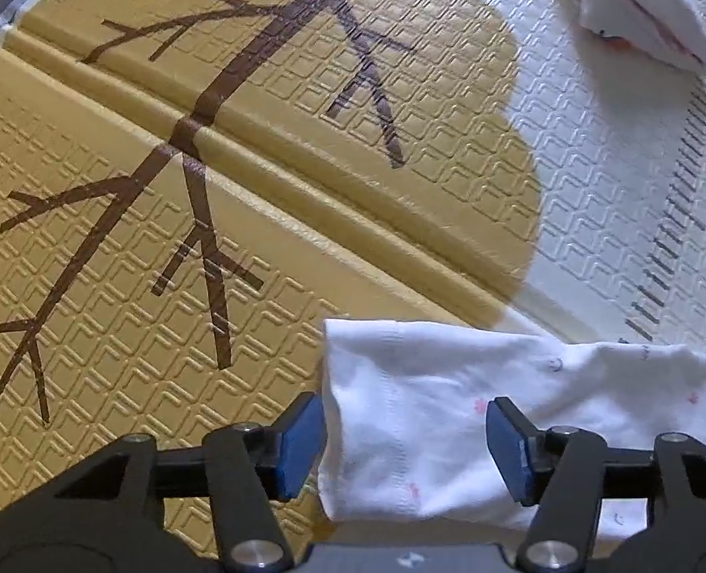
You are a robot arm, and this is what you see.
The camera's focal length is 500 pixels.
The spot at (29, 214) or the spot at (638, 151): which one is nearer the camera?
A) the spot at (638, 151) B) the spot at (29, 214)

B

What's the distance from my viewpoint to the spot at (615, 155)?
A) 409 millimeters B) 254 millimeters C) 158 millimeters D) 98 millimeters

B

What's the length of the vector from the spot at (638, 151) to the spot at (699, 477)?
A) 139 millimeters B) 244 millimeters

B

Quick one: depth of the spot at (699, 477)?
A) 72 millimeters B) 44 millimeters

A

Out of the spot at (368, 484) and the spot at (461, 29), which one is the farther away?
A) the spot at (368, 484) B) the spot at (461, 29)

B

